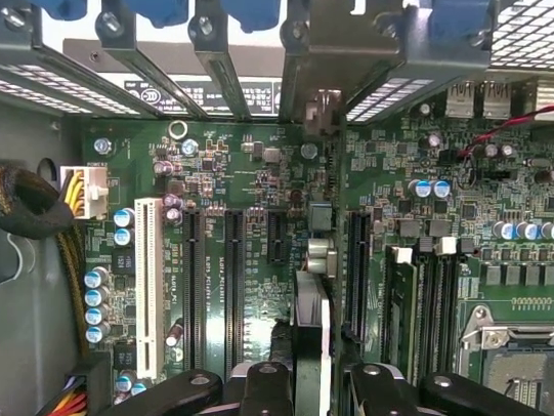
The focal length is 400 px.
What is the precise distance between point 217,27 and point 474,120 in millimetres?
154

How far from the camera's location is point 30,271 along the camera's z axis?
0.17 meters

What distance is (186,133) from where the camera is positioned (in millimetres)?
199

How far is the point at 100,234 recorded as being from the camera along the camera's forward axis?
201 millimetres

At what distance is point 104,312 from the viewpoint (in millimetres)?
201

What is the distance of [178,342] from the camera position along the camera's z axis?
20.4cm

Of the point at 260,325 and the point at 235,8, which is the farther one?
the point at 260,325

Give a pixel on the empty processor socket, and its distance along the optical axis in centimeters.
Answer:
(535, 357), 20.7 centimeters

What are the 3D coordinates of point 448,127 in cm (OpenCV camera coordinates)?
(8.5, -4.0, 19.7)

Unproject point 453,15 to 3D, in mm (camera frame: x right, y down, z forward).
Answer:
(36, -39, 81)

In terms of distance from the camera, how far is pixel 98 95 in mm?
146

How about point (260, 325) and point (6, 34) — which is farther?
point (260, 325)

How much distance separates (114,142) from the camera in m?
0.20

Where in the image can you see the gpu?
(311, 321)

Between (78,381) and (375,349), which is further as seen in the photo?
(375,349)

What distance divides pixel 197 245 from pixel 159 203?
2.8 cm

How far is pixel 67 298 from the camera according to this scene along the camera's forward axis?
0.20m

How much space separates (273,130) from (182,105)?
0.165 feet

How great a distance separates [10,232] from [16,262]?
0.03 m
